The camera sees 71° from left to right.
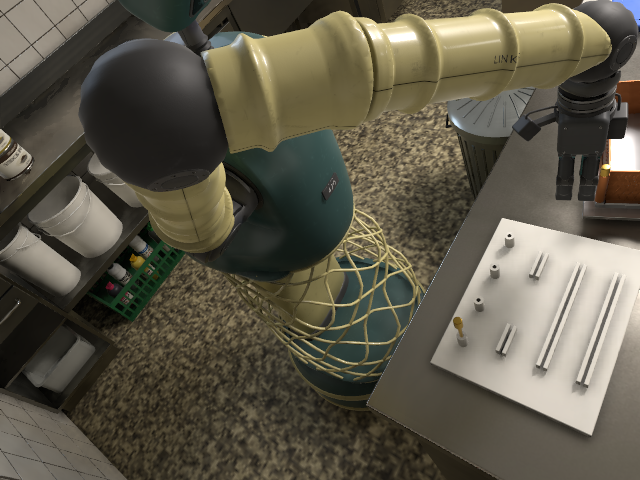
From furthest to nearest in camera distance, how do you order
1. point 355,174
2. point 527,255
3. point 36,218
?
point 355,174 → point 36,218 → point 527,255

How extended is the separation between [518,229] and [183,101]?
703mm

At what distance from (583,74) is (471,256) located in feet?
1.332

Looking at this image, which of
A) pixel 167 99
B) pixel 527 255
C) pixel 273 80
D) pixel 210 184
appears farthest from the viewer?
pixel 527 255

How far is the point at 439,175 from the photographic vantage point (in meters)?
2.166

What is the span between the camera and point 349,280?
1719 millimetres

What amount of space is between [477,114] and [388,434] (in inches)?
45.40

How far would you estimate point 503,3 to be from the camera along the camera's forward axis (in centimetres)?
249.9

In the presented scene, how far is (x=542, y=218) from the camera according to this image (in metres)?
0.843

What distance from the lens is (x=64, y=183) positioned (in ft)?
6.622

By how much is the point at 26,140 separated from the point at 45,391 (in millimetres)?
1143

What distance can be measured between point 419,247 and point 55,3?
6.733 feet

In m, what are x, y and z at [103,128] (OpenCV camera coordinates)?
(-0.150, -0.077, 0.312)

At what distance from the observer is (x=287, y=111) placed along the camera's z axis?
0.347 meters

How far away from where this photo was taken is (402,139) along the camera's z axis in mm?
2404

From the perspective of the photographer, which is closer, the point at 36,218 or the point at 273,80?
the point at 273,80

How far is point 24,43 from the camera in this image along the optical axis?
2075mm

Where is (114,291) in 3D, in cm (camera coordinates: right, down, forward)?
(-102.1, 25.6, 223.1)

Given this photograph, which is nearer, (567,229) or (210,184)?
(210,184)

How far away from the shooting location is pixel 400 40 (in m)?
0.368

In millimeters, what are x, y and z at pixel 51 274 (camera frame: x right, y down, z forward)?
(-1127, 145, 1886)

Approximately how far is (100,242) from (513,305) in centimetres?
181.9

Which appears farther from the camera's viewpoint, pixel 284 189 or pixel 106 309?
pixel 106 309
